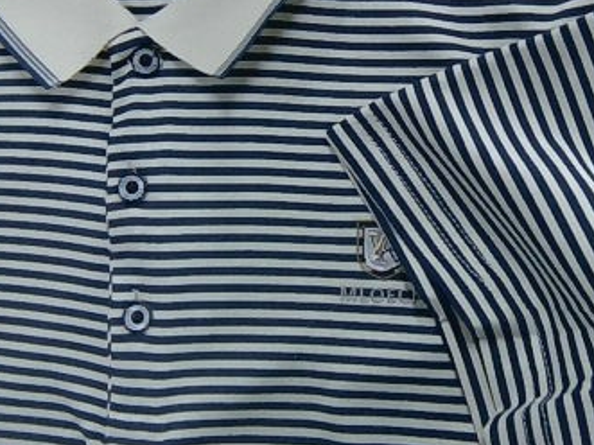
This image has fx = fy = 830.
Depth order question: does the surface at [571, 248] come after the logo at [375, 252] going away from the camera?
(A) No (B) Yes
(A)

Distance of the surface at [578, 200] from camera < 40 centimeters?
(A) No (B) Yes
(B)

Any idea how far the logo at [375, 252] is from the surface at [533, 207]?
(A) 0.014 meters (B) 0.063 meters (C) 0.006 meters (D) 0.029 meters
(B)

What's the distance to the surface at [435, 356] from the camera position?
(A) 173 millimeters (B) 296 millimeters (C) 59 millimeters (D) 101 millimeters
(B)

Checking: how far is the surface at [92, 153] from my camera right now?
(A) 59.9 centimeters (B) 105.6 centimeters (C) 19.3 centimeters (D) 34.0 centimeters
(D)

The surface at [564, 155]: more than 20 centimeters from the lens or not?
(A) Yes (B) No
(A)

